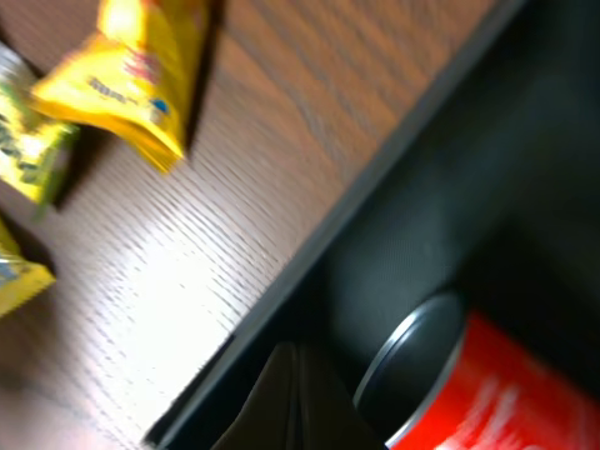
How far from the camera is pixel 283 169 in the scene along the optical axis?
7.36 inches

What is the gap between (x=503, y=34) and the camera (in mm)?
164

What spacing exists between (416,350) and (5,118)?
212mm

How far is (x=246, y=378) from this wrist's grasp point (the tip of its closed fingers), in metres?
0.115

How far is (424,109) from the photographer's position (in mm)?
173

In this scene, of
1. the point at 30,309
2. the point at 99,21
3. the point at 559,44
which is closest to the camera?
the point at 559,44

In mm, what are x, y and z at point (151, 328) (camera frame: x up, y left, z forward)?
(-53, 76, 207)

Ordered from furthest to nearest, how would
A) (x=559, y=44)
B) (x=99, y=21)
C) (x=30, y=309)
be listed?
(x=30, y=309), (x=99, y=21), (x=559, y=44)

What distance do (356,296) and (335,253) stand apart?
2.2 centimetres

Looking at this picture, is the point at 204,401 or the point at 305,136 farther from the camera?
the point at 204,401

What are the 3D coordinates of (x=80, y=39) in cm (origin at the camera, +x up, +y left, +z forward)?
(9.1, 10.7, 19.4)

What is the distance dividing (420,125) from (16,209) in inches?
8.21

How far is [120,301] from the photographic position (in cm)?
20.8

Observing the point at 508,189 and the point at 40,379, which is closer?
the point at 508,189

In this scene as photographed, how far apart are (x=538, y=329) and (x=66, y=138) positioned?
0.726 ft

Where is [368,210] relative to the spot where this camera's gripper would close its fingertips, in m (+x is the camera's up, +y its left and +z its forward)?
(0.041, -0.032, 0.084)

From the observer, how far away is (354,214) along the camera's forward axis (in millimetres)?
181

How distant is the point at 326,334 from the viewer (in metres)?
0.189

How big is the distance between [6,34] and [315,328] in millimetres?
213

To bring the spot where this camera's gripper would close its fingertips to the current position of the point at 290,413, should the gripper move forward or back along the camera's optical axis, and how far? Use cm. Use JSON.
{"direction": "back", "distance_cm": 3.2}

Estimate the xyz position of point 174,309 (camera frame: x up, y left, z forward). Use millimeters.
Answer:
(-43, 63, 204)

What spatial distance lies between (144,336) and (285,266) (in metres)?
0.085

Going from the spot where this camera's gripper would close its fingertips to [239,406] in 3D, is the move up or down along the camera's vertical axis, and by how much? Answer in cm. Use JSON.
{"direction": "down", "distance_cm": 5.7}

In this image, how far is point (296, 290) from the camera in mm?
189

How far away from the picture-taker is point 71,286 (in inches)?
8.34

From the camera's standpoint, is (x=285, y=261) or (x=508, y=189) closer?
(x=508, y=189)

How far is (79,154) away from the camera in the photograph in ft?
0.663
